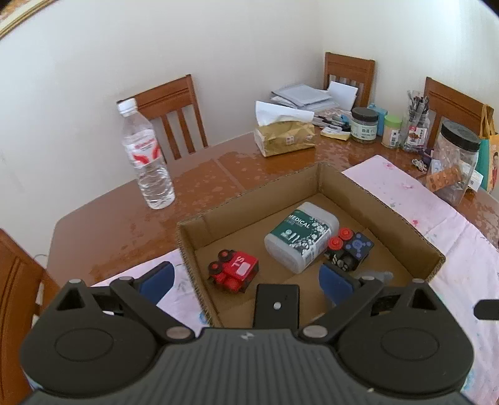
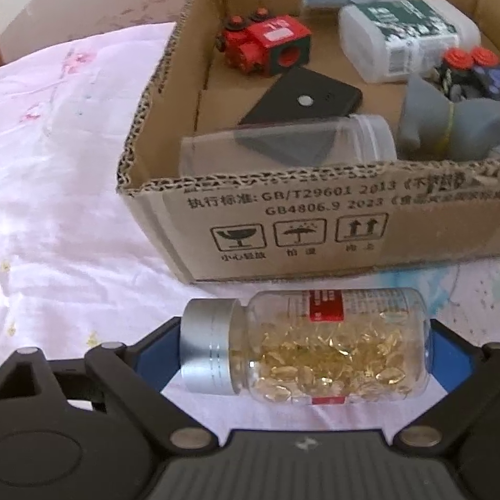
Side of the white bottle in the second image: right.
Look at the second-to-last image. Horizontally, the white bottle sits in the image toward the left.
